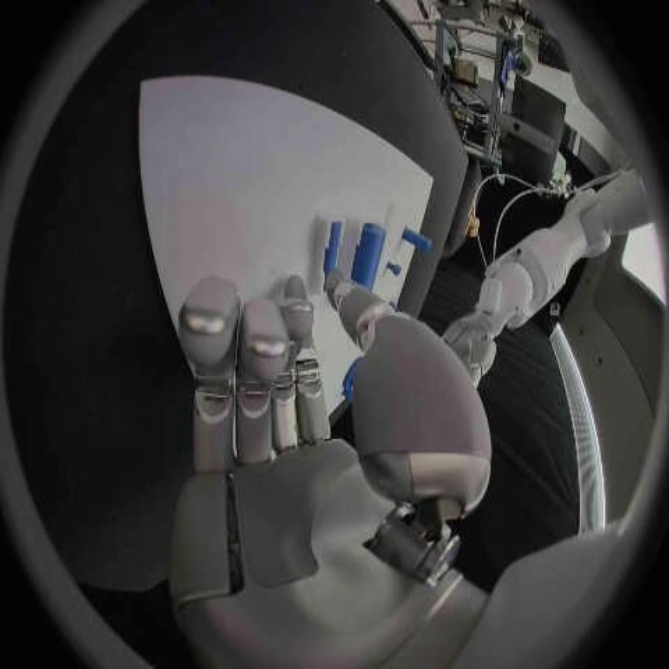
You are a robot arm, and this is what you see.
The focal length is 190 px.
dist point <222, 147> to point <363, 250> (millimetres): 133
est. distance point <452, 206> to point <180, 188> (millimetres): 674
point <222, 147>-point <347, 191> closer to camera: point <222, 147>
